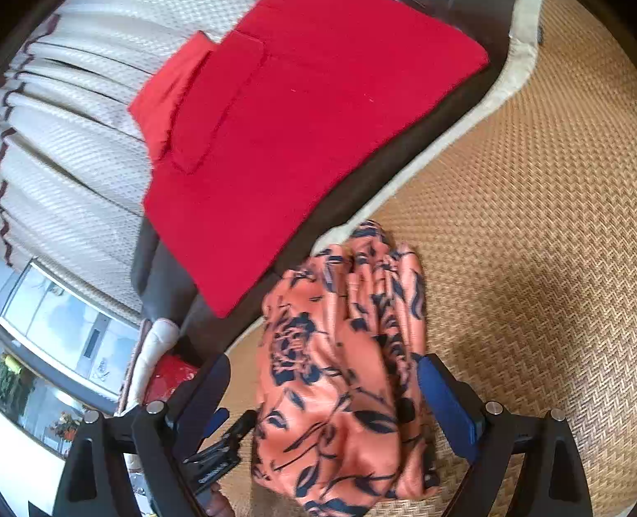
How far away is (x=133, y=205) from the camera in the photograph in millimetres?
869

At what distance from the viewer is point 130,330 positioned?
1.222 m

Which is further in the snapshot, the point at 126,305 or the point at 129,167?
the point at 126,305

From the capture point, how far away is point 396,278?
0.266 m

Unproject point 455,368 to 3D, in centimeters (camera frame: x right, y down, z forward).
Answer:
(11.9, 9.3, 18.4)

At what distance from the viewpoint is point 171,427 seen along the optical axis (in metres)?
0.060

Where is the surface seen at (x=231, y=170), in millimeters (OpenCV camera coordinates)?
(-216, -224, 589)

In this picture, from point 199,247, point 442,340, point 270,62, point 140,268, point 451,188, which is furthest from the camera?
point 140,268

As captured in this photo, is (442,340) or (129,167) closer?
(442,340)

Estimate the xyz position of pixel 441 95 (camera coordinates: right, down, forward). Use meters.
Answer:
(0.220, -0.302, 0.358)

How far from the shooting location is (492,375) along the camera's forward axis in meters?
0.152

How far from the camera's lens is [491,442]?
4.8 cm

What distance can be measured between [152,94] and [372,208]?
891 mm

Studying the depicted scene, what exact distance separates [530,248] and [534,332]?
0.247ft

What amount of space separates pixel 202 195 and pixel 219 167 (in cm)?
10.0

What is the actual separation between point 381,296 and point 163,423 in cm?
22.8

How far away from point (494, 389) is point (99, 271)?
1.572 meters

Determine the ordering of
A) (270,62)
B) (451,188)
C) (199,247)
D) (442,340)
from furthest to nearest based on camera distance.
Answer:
(199,247)
(270,62)
(451,188)
(442,340)

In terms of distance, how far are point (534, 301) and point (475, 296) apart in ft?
0.200

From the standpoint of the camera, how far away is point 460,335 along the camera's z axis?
198 millimetres

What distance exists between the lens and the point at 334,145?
47.5 centimetres

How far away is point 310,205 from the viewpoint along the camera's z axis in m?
0.538

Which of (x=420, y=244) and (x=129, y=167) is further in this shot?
(x=129, y=167)
